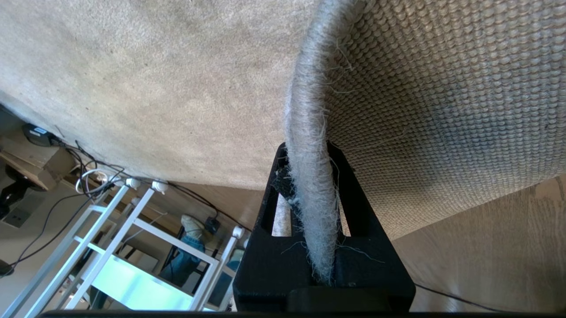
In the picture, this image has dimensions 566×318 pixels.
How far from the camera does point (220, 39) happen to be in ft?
1.082

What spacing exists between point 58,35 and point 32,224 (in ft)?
6.178

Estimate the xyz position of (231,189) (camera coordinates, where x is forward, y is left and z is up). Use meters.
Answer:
(0.825, 0.144, -0.072)

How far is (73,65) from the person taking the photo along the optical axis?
21.26 inches

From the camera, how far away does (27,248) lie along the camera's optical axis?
5.803 ft

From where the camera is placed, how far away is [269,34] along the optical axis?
0.295 metres

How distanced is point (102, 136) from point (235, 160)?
52.6 cm

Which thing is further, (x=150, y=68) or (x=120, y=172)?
(x=120, y=172)

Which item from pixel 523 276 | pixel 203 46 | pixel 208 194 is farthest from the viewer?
pixel 208 194

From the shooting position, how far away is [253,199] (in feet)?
2.721

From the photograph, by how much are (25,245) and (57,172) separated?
862mm

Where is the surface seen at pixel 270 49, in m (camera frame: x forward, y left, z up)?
(0.312, 0.013, 0.124)

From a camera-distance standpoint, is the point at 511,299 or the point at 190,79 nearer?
the point at 190,79

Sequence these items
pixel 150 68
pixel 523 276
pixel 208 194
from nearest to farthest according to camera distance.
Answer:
pixel 150 68
pixel 523 276
pixel 208 194

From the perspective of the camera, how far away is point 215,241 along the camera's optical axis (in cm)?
152.9

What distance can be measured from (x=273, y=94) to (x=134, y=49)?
0.218 metres

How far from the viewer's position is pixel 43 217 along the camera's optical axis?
1.829m

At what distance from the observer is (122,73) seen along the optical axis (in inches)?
19.24

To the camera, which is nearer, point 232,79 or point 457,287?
point 232,79

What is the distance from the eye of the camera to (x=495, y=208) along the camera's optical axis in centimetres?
41.0

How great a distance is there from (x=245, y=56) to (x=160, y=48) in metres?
0.134

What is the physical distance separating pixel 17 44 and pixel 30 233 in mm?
1753

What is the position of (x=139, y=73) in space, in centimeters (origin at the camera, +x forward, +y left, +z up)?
(46.4, 23.0, 14.7)
